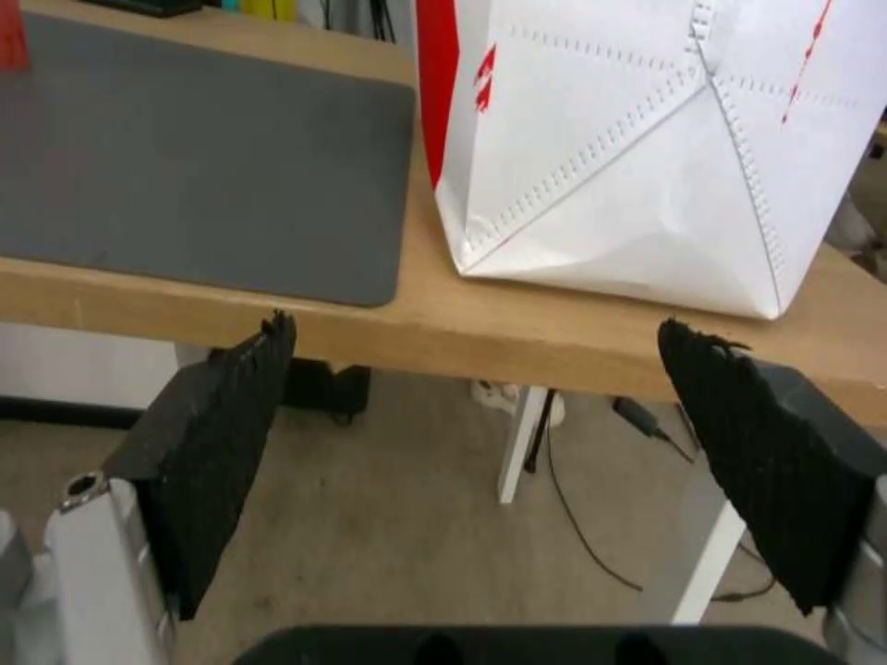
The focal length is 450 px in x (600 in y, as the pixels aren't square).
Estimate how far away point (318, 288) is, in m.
0.225
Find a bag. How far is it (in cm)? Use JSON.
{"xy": [661, 151], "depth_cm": 21.5}
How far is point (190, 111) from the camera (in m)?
0.373
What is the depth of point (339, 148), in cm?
37.0
